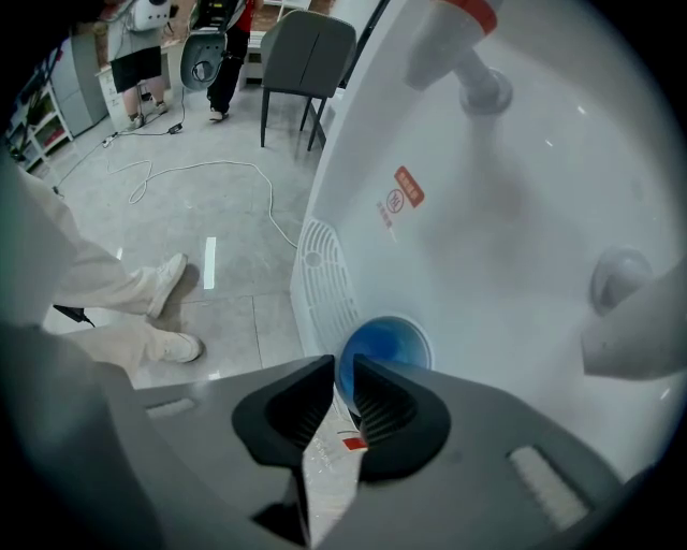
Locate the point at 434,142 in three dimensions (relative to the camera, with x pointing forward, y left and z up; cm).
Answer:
(7.2, -5.3, 7.9)

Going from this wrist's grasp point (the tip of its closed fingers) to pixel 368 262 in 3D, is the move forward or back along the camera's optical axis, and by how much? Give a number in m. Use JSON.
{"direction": "forward", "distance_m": 0.044}

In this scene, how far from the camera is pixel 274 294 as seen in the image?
56.7 cm

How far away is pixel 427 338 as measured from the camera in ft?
0.364

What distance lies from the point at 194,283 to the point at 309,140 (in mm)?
1070

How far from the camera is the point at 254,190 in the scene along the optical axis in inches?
27.04

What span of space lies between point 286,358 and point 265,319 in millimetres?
152

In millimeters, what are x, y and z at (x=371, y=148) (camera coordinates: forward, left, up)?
(114, -23, 106)

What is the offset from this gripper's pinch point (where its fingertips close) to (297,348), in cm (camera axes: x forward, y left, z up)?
(42.4, 15.6, -20.3)

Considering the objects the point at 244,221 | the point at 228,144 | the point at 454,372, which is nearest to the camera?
the point at 454,372

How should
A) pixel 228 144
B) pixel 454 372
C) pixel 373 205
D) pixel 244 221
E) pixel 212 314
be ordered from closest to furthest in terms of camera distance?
pixel 454 372
pixel 373 205
pixel 212 314
pixel 244 221
pixel 228 144

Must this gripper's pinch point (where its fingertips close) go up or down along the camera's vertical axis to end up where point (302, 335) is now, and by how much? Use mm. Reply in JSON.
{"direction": "down", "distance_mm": 150}

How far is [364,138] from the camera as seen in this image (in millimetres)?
108

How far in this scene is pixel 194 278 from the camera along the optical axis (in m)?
0.473

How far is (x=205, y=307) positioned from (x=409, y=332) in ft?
2.105

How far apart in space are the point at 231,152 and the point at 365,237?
1151 millimetres

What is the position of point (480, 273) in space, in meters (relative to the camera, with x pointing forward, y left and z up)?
(0.066, -0.067, 0.001)

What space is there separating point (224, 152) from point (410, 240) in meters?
1.211

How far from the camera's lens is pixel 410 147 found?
88 millimetres

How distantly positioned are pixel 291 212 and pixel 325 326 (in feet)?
2.266

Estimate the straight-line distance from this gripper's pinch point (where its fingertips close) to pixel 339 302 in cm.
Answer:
7.8

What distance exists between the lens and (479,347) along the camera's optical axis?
0.066 metres

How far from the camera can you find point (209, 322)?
17.77 inches

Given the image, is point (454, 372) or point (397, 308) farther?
point (397, 308)

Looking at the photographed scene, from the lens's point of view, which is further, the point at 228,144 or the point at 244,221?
the point at 228,144

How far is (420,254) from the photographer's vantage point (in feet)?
0.324

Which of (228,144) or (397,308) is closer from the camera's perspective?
(397,308)
